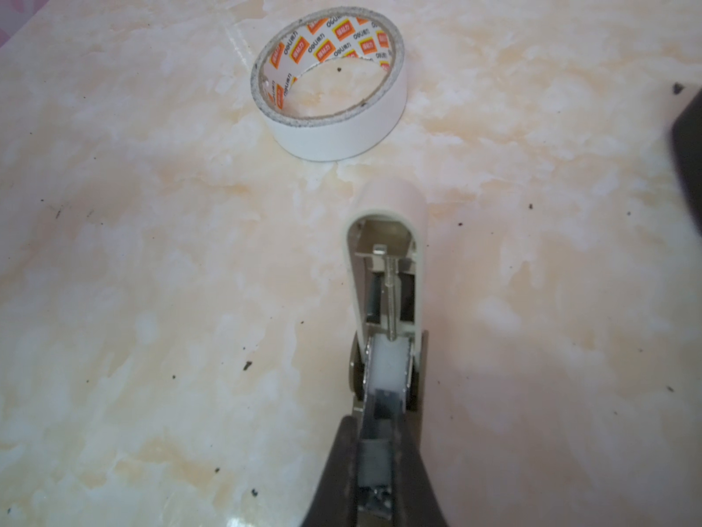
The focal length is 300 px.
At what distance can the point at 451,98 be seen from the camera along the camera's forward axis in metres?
0.170

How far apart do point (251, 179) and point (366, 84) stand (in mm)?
92

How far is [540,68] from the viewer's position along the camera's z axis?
0.163m

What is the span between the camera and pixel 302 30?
18.7cm

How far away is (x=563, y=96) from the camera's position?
6.03 inches

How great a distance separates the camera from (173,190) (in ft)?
0.636

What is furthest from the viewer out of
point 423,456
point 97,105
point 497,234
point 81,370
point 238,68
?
point 97,105

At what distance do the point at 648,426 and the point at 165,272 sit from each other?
227mm

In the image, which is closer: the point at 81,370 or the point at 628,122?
the point at 628,122

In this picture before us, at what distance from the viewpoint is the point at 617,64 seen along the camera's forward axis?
15.2cm

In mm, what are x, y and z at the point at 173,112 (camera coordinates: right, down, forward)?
(-128, -102, 223)

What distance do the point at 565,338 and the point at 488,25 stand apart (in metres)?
0.185

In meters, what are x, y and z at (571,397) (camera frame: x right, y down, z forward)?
(0.084, 0.048, 0.106)

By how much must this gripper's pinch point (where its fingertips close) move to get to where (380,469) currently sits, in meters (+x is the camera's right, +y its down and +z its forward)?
(0.003, 0.001, -0.015)

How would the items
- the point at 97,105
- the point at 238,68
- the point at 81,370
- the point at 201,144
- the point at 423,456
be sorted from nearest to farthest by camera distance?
the point at 423,456 < the point at 81,370 < the point at 201,144 < the point at 238,68 < the point at 97,105

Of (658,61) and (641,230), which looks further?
(658,61)

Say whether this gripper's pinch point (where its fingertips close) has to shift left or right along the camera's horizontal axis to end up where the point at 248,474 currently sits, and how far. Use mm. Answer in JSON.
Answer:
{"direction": "left", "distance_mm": 47}

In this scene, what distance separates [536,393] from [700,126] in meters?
0.127

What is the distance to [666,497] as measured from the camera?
0.296 ft

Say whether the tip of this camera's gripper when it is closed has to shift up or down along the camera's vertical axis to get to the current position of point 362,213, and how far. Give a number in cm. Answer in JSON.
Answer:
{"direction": "up", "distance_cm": 6.2}

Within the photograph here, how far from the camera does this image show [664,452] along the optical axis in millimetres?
94

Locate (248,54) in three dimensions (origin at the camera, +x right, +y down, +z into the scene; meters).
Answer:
(-0.076, -0.148, 0.228)

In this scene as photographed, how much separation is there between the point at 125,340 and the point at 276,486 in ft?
0.350

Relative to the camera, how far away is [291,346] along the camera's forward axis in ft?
0.458

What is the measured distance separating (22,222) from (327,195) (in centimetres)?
21.5

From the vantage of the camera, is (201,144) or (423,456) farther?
(201,144)

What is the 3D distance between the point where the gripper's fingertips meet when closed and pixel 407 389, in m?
0.018
